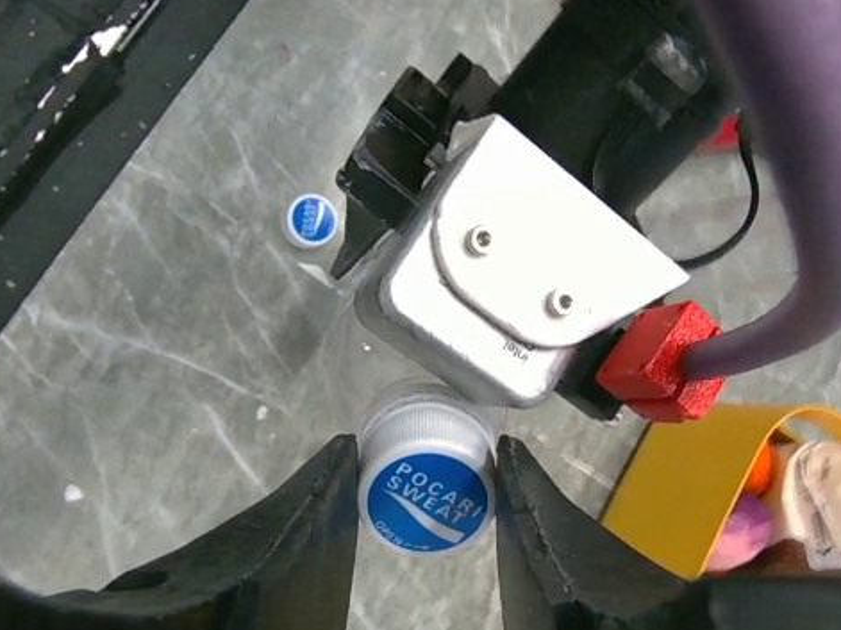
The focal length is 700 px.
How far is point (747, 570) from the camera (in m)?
0.466
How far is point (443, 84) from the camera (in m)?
0.236
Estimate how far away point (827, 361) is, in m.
0.617
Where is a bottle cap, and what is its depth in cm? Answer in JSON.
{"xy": [427, 495], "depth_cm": 14.1}
